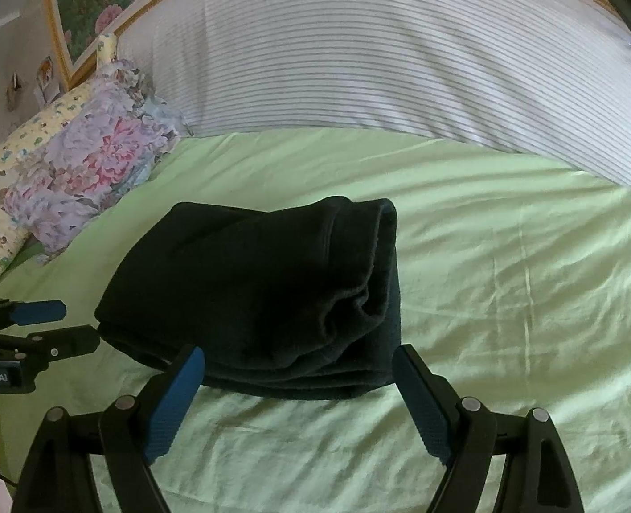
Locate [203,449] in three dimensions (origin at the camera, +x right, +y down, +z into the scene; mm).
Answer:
(-75, 132, 142)

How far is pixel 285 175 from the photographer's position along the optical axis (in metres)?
0.338

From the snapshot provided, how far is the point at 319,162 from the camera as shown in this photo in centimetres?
33.9

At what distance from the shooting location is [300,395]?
0.160m

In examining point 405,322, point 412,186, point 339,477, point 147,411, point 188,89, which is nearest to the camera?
point 147,411

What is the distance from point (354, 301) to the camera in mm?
135

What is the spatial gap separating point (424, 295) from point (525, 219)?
0.164 meters

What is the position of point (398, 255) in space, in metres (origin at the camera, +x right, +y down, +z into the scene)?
(0.077, -0.002, 0.246)

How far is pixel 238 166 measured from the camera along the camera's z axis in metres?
0.376

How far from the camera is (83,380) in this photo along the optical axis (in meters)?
0.159

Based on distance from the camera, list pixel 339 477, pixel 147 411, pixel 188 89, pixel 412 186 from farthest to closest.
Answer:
1. pixel 188 89
2. pixel 412 186
3. pixel 339 477
4. pixel 147 411

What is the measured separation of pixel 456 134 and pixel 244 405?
1.342 ft

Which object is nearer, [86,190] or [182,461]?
[182,461]

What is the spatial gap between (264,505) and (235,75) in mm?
535

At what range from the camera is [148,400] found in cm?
6.4

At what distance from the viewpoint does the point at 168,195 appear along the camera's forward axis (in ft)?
1.174

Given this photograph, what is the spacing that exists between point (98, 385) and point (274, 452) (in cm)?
16.1

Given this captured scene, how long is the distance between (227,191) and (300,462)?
0.321m

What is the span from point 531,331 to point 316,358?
0.577ft

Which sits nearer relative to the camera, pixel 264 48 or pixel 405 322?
pixel 405 322

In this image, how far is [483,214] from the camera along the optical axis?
25.4 cm

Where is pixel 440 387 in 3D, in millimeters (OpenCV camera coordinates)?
(43, 43, 78)

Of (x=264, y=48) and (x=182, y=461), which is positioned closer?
(x=182, y=461)
